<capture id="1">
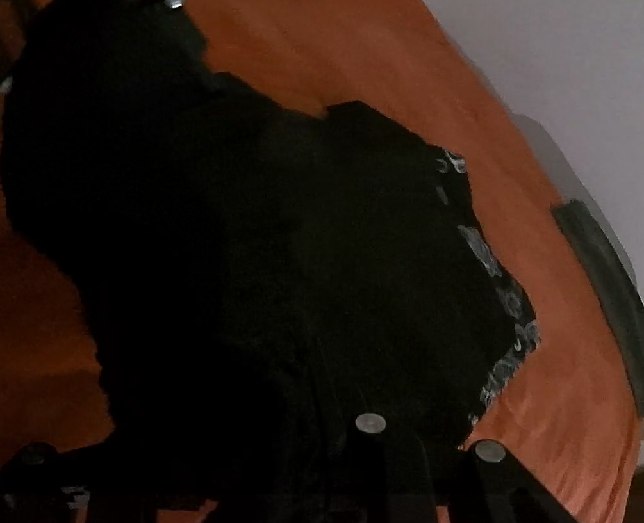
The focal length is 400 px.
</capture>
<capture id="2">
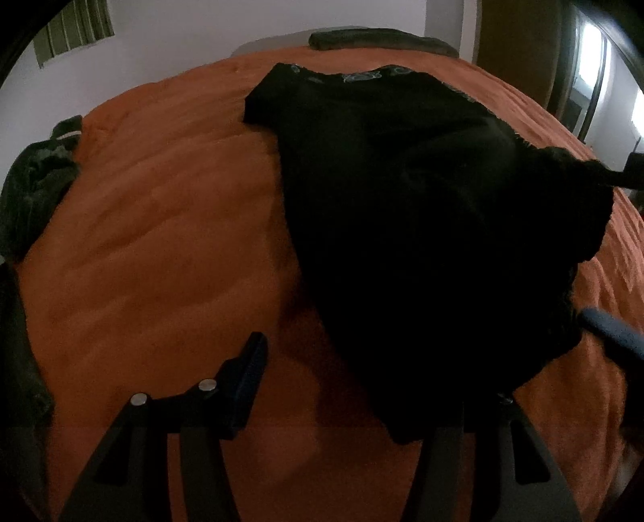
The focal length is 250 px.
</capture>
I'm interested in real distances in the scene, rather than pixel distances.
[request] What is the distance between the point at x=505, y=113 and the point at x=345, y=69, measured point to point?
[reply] 333 mm
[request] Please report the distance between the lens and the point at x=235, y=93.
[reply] 338 mm
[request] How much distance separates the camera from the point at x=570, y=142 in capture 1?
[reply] 1042 mm
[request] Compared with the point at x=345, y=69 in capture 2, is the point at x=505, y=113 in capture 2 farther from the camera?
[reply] no
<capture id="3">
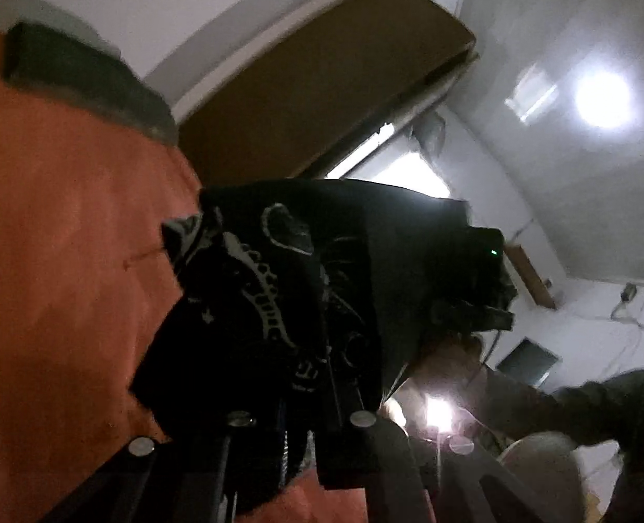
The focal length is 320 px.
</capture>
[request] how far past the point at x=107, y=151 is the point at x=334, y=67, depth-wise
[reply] 660 mm
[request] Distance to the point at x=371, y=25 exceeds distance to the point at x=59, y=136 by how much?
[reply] 736 mm
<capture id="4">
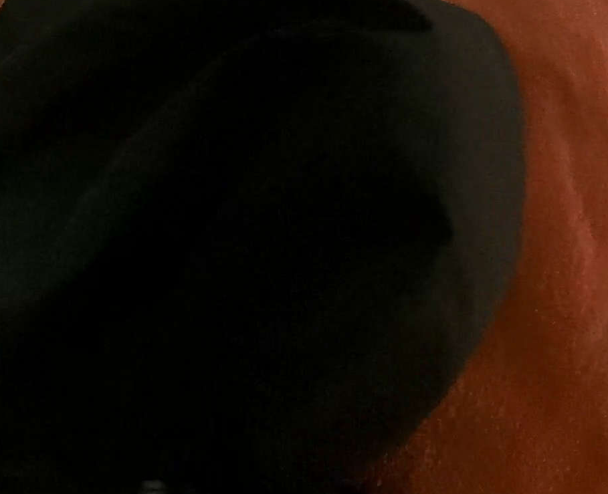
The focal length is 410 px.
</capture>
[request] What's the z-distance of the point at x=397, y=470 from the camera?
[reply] 121 mm
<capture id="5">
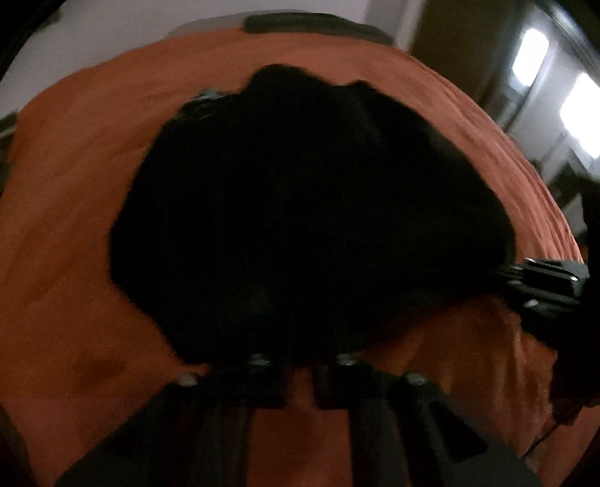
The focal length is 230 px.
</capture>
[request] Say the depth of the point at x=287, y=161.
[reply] 133 mm
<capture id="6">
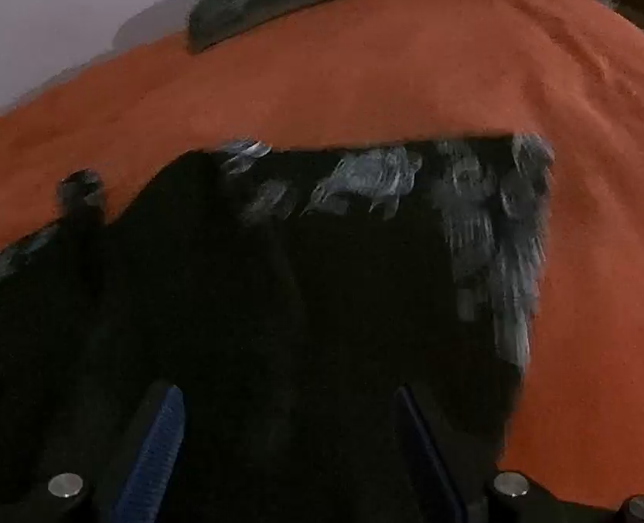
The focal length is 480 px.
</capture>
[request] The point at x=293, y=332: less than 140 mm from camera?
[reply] no
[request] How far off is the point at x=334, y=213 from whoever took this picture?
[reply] 341 mm
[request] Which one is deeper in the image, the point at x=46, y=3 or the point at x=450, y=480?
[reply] the point at x=46, y=3
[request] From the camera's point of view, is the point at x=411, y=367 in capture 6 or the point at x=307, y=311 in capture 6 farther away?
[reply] the point at x=307, y=311 in capture 6
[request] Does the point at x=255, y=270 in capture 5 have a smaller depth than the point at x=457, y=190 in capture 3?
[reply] yes
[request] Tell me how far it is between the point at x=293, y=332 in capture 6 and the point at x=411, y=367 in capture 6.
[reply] 73 mm
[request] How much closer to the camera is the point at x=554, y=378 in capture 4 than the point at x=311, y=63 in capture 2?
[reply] 309 mm
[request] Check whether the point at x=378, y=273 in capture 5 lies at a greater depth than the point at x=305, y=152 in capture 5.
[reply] no
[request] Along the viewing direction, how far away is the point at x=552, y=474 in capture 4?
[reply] 104 mm
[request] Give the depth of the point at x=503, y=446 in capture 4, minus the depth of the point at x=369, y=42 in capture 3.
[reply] -973 mm
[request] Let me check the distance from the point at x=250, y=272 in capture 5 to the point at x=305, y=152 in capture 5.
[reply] 81 mm
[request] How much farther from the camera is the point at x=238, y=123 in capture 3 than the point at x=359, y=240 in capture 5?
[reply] 1036 mm
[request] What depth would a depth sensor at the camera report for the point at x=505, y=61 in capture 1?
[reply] 1079 mm
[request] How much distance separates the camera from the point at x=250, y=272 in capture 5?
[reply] 114 mm
